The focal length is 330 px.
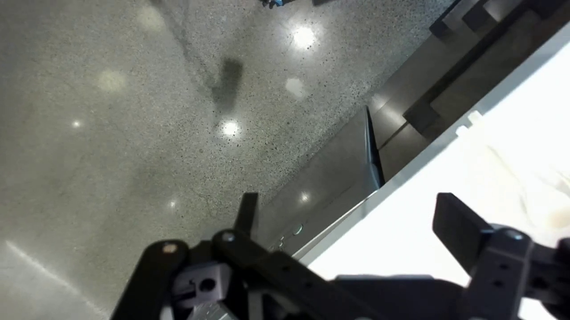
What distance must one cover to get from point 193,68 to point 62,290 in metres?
1.518

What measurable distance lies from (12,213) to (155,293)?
215.2 centimetres

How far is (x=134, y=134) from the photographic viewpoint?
1400mm

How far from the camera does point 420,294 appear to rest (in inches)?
3.50

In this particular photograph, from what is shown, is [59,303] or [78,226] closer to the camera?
[78,226]

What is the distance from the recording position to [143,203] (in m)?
1.515

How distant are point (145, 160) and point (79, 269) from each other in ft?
2.699

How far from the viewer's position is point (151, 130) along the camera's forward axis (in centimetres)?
137.8

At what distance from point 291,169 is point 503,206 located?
991 millimetres

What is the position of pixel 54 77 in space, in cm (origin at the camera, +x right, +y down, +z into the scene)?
(-98.2, -36.0, 138.0)

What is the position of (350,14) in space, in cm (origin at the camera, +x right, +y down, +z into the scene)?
(20.9, -48.9, 108.3)

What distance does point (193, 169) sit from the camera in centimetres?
140.2

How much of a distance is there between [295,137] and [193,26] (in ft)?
1.811

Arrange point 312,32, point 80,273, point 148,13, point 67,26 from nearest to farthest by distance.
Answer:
point 312,32 → point 148,13 → point 67,26 → point 80,273

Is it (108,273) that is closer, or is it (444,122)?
(444,122)

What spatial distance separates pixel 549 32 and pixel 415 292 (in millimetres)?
394

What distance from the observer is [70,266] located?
1.749 metres

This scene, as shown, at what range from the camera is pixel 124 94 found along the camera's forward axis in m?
1.345

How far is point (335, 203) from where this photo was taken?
1.626 feet

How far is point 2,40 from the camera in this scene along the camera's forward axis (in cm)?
137.0

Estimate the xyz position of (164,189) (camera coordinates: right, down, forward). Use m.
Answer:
(-0.548, 0.122, 1.465)

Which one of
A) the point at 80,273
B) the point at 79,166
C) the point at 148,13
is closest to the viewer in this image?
the point at 148,13

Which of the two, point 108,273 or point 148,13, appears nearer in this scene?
point 148,13
